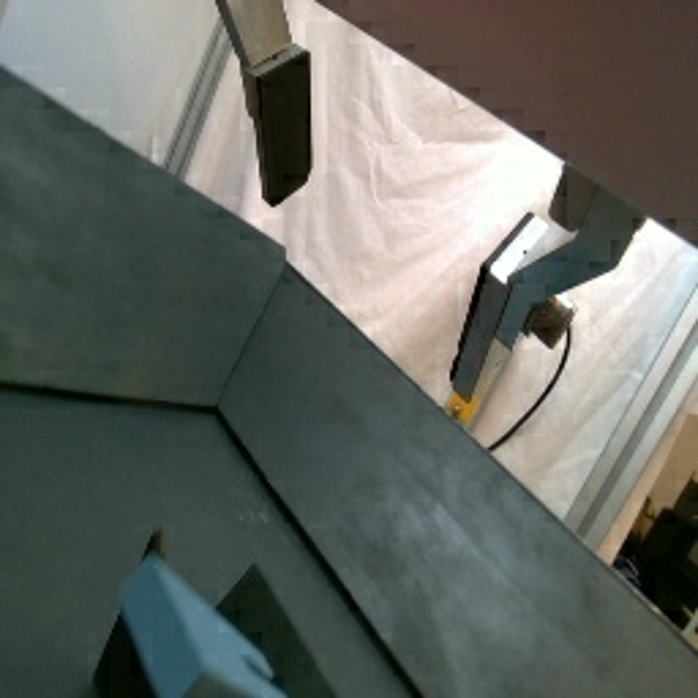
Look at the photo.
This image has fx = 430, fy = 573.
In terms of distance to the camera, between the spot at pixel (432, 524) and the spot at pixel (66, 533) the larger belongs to the spot at pixel (432, 524).
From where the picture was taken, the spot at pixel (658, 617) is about 39.1 centimeters away.
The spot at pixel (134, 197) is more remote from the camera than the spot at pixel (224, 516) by 6.0 centimeters.
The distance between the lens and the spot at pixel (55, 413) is 35.9 centimeters.
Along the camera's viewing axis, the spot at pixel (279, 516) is 44.8 centimeters out.
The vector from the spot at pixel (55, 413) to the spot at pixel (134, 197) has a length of 19.0 centimeters.
